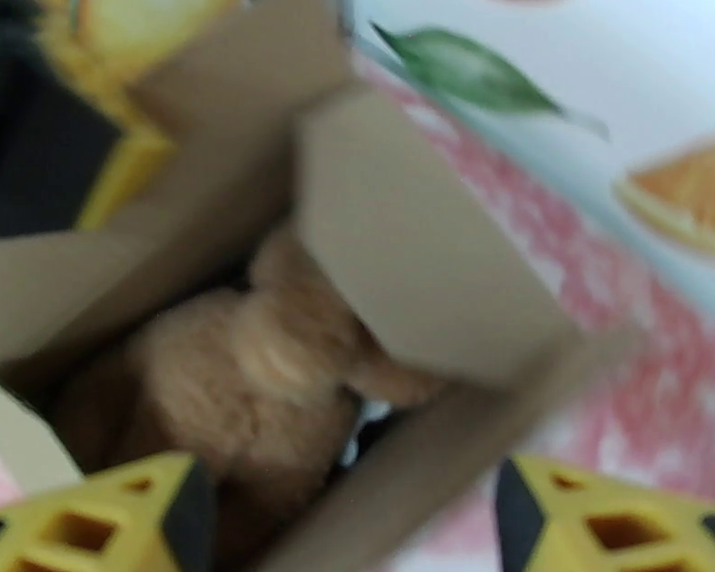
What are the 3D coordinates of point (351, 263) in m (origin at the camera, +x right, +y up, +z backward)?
(-0.002, 0.007, -0.197)

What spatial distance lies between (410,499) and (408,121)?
13.4cm

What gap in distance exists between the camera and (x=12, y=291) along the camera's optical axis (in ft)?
0.662

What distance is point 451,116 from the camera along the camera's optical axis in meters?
0.592

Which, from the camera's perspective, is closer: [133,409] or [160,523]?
[160,523]

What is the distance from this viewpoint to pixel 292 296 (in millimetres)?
237

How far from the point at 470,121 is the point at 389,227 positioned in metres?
0.440

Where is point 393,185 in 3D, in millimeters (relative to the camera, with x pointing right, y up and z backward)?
(13, 35, -208)

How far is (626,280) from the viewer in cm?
48.5

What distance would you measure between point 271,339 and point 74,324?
0.290 feet

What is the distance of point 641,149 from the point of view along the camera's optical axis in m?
0.463

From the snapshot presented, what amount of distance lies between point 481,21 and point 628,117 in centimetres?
17.0

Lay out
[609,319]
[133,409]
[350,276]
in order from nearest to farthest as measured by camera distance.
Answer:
[350,276], [133,409], [609,319]

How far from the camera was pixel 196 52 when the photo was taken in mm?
171

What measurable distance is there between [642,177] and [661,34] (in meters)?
0.136

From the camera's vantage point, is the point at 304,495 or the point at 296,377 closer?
the point at 296,377

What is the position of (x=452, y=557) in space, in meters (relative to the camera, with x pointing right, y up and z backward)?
(0.063, -0.185, -0.370)

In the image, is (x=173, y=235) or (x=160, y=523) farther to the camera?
(x=173, y=235)

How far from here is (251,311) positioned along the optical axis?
239 mm

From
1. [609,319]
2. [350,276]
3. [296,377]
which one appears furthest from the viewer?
[609,319]

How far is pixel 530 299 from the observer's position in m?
0.204

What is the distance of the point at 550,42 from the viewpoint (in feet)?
1.556

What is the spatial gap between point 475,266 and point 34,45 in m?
0.153
